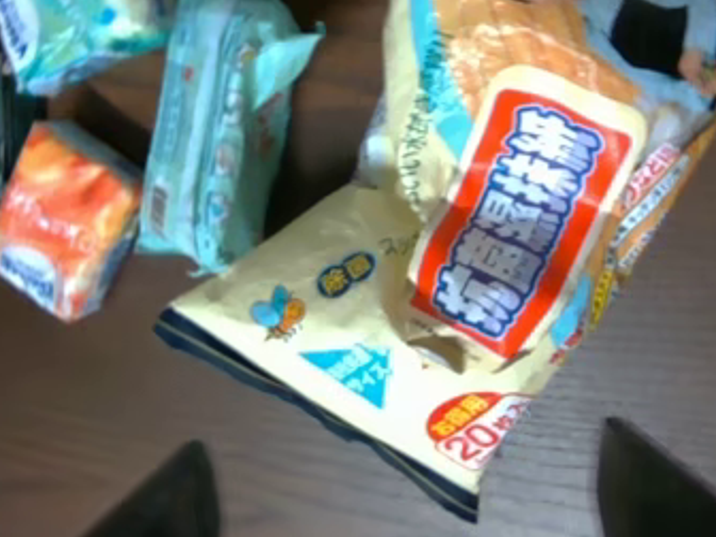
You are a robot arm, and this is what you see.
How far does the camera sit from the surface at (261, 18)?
22.6 cm.
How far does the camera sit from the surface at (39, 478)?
37.0 cm.
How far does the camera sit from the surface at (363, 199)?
23.4 cm.
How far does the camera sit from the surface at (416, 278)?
21.3 cm.
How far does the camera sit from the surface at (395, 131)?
21.3 cm.
